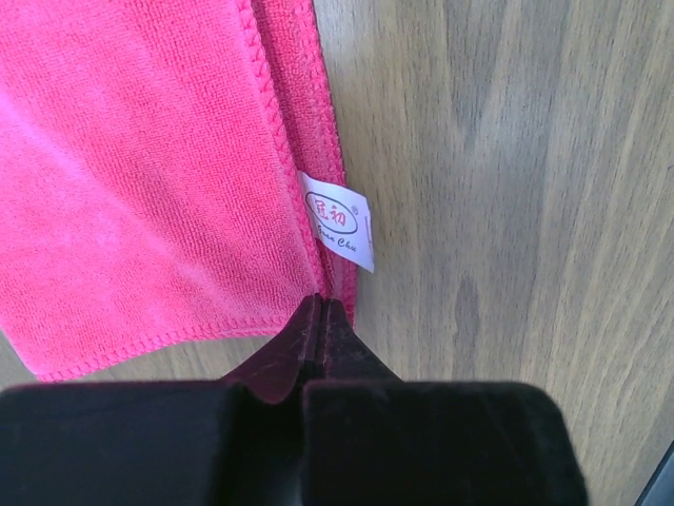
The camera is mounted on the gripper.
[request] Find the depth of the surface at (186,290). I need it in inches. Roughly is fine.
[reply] 6
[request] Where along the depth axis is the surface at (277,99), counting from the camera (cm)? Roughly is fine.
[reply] 11
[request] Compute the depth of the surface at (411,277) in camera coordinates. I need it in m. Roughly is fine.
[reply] 0.15
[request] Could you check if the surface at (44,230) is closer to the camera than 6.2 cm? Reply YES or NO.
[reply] NO.
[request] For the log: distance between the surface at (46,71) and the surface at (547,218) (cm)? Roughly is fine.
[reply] 16
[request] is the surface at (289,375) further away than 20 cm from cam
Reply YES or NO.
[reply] NO.
